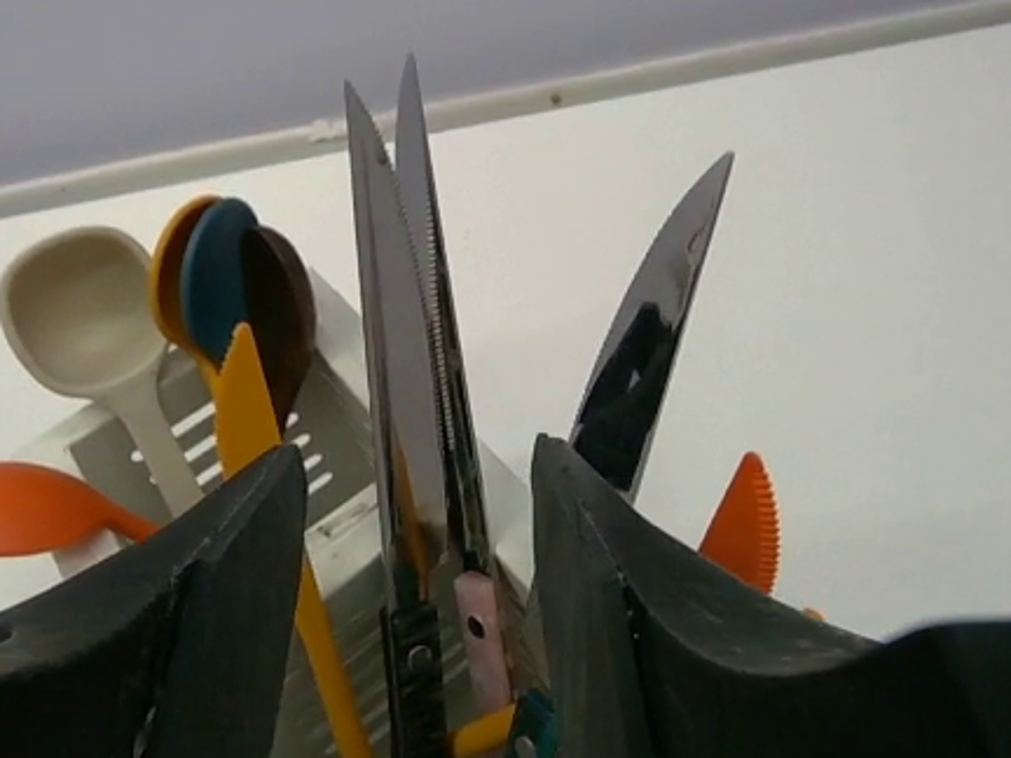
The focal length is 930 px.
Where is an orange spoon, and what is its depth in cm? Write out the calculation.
Location: (10, 508)
Edge pixels: (32, 464), (32, 553)
Span in the image = 553 - 464 = 89 px
Actual span ≈ 2.3 cm
Depth = focal length * actual span / span in the image = 930 * 2.3 / 89 = 24.0 cm
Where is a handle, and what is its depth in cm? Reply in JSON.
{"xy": [410, 630], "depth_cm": 19.2}
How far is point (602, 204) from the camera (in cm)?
46.8
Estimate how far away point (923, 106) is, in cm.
46.3
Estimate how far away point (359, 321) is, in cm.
27.1
